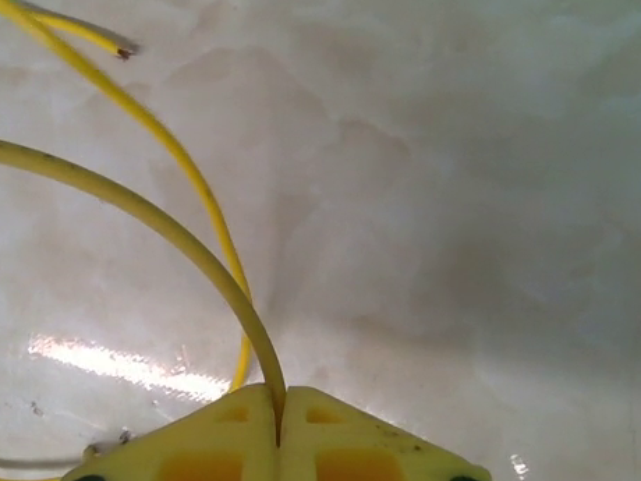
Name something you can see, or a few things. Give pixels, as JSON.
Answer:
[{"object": "yellow cable", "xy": [112, 183]}]

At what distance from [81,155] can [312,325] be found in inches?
3.08

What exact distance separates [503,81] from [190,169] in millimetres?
80

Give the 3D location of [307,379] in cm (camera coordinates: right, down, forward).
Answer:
(-0.4, 3.6, 14.6)

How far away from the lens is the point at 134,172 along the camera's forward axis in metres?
0.144

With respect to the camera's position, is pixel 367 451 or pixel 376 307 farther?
pixel 376 307

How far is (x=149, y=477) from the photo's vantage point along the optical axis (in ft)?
0.214

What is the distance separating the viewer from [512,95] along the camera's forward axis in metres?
0.130

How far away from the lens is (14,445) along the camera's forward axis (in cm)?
16.0

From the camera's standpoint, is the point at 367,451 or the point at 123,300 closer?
the point at 367,451

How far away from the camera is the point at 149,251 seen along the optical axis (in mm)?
147

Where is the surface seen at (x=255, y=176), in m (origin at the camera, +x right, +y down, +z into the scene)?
(-0.017, -0.017, 0.140)

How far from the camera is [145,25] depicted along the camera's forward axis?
0.139m

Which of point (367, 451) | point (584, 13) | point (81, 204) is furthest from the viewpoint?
point (81, 204)

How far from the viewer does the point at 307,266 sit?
0.466ft

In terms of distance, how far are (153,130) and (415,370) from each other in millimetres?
92

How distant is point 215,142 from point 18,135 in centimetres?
5.8

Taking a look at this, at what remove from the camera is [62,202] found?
5.83 inches
